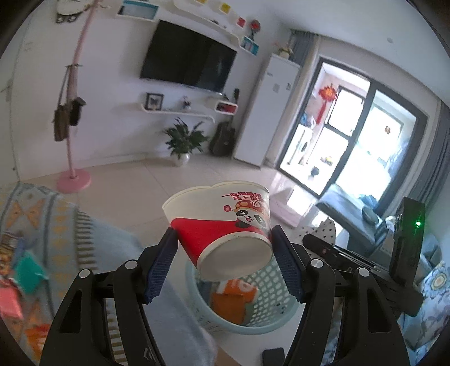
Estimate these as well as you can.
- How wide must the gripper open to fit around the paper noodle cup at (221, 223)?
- Roughly 2.3 inches
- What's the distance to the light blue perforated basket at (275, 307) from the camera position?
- Roughly 13.1 inches
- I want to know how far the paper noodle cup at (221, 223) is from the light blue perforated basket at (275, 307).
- Roughly 15.0 inches
